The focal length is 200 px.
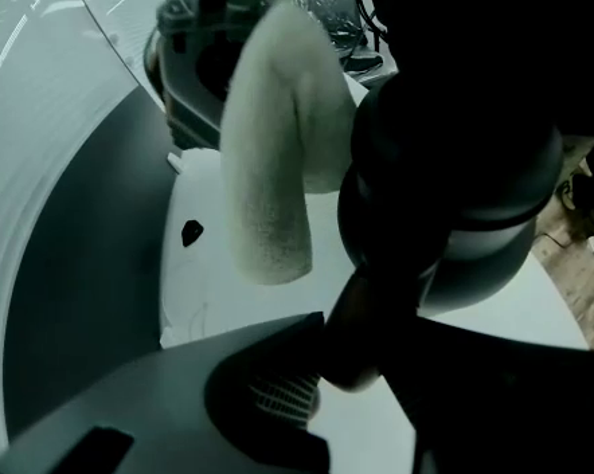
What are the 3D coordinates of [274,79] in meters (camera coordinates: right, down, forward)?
(-0.013, -0.066, 0.073)

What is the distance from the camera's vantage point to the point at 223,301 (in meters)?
0.321

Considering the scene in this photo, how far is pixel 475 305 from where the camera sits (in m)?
0.176

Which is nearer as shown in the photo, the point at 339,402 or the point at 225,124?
the point at 225,124

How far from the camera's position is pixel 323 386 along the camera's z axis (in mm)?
219

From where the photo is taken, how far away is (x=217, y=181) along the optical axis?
47.1 centimetres

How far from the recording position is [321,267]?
0.283 meters

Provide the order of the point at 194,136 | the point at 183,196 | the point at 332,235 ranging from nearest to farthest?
1. the point at 194,136
2. the point at 332,235
3. the point at 183,196

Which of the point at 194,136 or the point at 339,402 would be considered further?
the point at 339,402

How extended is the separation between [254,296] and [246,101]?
271mm

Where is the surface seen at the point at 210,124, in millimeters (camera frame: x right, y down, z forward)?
(-54, -64, 110)

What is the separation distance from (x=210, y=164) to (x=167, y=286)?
317 millimetres

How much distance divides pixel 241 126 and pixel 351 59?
1984 mm

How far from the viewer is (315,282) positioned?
0.911 feet

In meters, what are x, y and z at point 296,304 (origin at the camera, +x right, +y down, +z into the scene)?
(-0.003, 0.091, 0.275)

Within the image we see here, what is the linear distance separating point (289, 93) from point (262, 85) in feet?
0.040

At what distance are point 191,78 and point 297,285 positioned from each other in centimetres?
25.4

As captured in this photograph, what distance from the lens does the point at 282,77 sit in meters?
0.073

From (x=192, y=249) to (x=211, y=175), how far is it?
19.8 centimetres

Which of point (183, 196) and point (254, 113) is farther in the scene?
point (183, 196)

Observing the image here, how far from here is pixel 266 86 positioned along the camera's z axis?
74 mm

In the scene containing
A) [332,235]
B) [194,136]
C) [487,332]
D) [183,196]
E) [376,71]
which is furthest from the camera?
[376,71]

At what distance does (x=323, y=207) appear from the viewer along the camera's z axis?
1.067ft
